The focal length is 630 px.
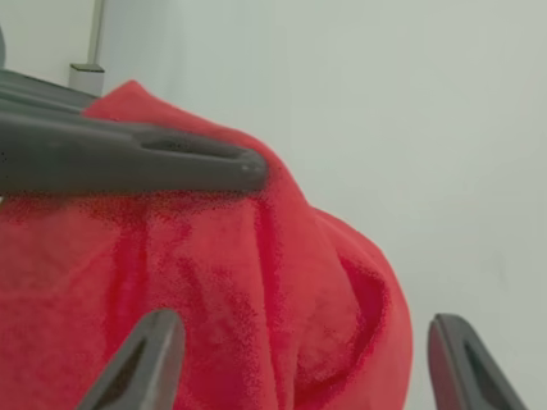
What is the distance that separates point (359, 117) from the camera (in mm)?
754

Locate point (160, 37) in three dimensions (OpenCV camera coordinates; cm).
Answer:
(-18.0, -26.2, 104.4)

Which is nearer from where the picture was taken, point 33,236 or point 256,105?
point 33,236

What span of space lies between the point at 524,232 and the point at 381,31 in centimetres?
28.2

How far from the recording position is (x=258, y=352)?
0.127 m

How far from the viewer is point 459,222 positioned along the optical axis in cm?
66.0

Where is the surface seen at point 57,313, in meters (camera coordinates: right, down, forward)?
(-0.046, 0.023, 0.132)

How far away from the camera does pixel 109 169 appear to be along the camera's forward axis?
0.133 meters

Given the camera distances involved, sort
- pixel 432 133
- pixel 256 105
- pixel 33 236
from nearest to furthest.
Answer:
pixel 33 236 < pixel 432 133 < pixel 256 105

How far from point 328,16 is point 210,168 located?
0.689 m

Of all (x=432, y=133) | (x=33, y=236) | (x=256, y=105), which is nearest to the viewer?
(x=33, y=236)

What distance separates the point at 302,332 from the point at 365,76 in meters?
0.643

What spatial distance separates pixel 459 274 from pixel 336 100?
0.265 metres

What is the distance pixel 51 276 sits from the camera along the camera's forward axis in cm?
13.3

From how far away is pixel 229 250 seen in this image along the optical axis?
12.9 cm

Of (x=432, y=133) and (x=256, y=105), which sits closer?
(x=432, y=133)

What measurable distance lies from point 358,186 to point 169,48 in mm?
441

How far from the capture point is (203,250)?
130mm

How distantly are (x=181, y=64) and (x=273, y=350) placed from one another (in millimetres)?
931

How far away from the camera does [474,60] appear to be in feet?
2.094

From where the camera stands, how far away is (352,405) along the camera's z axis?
13.5 cm

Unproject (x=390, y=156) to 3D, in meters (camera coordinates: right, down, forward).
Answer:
(0.133, -0.055, 0.725)

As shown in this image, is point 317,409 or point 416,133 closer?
point 317,409
